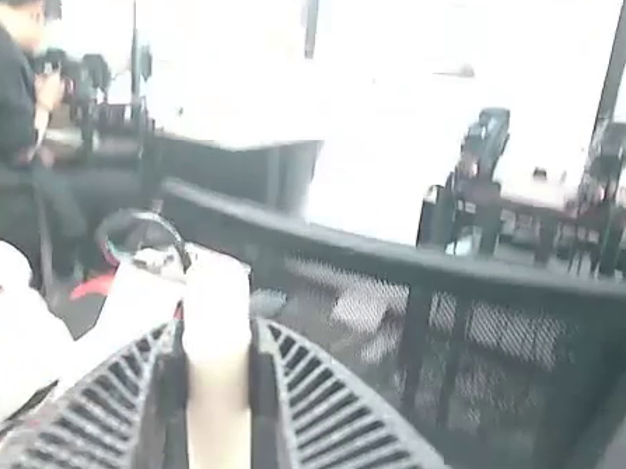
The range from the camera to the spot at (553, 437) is 56.9 cm.
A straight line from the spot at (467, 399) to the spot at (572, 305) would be 14.5 cm long.
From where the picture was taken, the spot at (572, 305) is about 50.5 cm away.
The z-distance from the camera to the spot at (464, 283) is 53.3 cm.
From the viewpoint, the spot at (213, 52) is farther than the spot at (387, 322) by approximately 249.2 cm.
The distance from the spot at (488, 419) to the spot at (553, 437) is 5.6 cm.
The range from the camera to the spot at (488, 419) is 59.5 cm.
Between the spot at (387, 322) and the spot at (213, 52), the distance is 273.7 cm.
